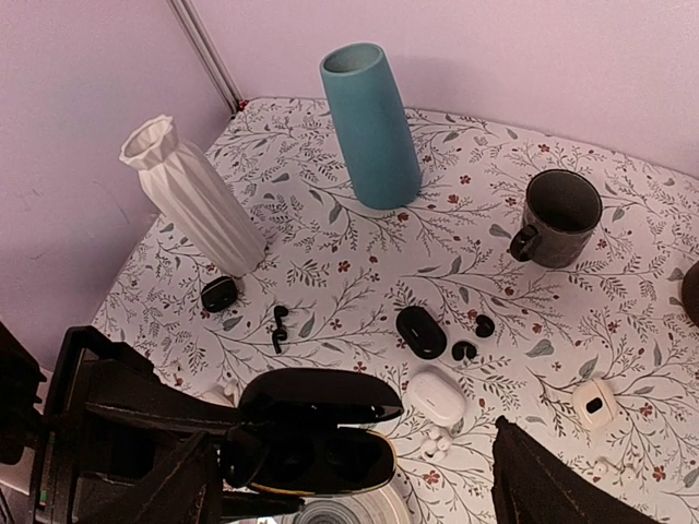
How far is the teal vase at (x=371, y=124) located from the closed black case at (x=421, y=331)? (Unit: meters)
0.231 meters

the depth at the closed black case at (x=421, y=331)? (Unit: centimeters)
39.1 centimeters

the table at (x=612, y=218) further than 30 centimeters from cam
Yes

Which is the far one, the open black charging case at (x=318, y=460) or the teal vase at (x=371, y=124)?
The teal vase

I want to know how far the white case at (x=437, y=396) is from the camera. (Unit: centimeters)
35.1 centimeters

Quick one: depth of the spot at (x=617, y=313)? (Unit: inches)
14.1 inches

